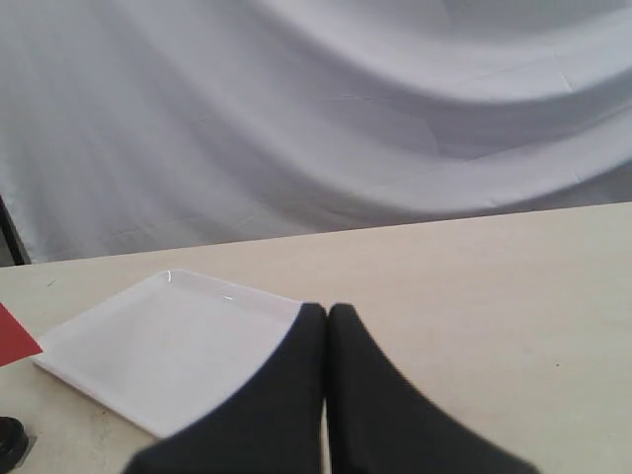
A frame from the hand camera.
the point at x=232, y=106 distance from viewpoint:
1202 mm.
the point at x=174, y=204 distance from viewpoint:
1301 mm.
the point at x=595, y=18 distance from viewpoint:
1194 mm.
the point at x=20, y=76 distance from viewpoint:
1192 mm.
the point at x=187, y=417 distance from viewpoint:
404 mm.
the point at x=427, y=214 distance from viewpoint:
1348 mm.
